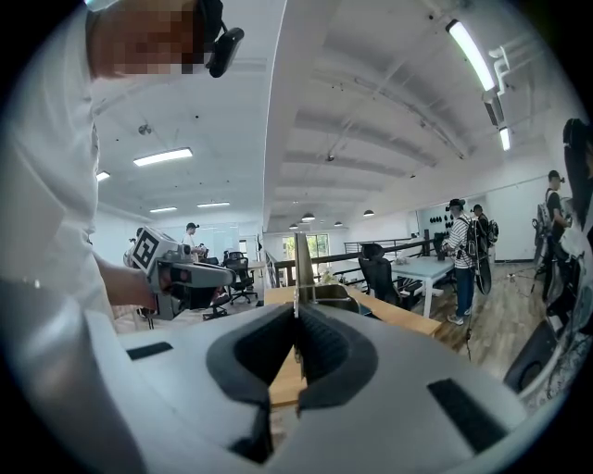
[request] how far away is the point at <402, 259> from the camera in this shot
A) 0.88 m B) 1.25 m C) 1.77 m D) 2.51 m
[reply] C
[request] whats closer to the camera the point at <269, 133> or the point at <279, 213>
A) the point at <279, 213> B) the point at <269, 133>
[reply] B
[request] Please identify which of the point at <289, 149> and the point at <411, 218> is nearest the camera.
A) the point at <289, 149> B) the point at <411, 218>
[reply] A
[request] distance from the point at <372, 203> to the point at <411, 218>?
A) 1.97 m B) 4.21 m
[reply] A
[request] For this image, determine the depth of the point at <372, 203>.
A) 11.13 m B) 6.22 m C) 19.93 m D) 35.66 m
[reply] B
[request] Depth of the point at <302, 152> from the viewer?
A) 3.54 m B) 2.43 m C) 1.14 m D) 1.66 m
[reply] A
